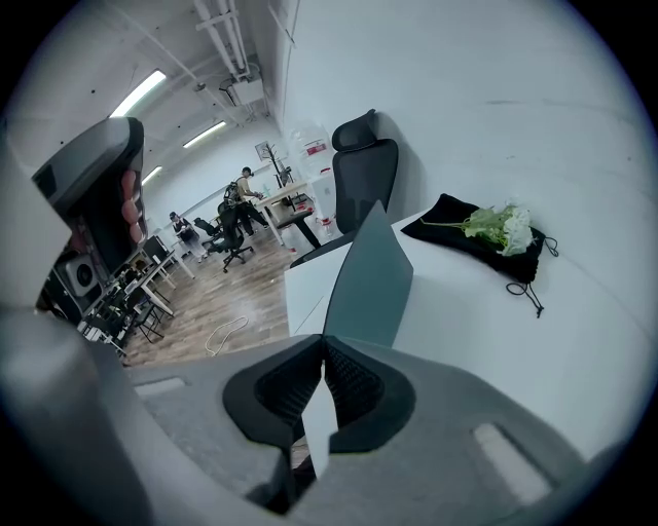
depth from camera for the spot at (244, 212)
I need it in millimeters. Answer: 3018 millimeters
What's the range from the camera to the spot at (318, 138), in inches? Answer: 45.2 inches
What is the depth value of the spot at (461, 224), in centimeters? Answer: 30.4 centimeters
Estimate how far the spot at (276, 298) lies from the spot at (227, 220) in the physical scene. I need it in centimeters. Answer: 158.5 centimeters
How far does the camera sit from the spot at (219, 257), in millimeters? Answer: 3294 millimeters
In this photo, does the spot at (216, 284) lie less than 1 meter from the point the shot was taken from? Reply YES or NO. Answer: NO
